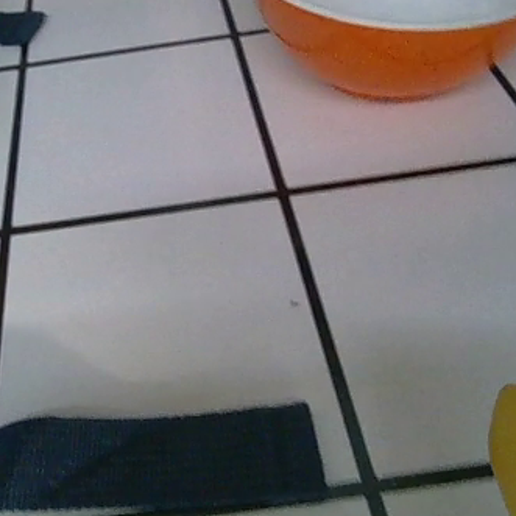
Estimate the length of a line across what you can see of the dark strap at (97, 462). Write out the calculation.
Real size ≈ 2.2 cm
Edge pixels: (96, 420), (100, 508)
Size in the image = √((100 - 96)² + (508 - 420)²) = 88 px
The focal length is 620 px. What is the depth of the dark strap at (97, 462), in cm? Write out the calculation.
Depth = focal length × real size / size in the image = 620 × 2.2 / 88 = 15.5 cm
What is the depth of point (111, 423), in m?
0.170
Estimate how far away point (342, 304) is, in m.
0.188
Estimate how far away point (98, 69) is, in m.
0.280
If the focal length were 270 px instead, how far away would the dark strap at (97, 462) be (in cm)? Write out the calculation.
Depth = focal length × real size / size in the image = 270 × 2.2 / 88 = 6.8 cm
